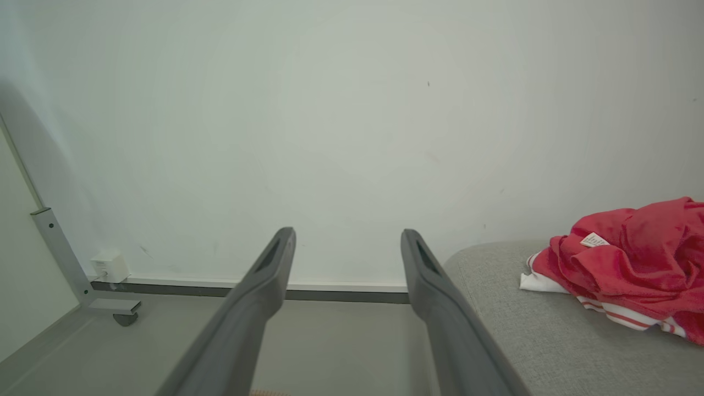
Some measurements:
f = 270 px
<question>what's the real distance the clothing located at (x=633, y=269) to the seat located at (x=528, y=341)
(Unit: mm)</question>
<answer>117</answer>
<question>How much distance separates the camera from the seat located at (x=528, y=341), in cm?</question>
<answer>27.2</answer>
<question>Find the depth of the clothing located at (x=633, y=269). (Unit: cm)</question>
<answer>23.7</answer>
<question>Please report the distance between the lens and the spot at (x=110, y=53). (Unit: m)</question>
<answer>0.616</answer>
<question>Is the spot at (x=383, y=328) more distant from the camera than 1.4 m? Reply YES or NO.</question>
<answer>NO</answer>
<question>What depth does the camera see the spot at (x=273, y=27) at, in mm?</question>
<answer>551</answer>
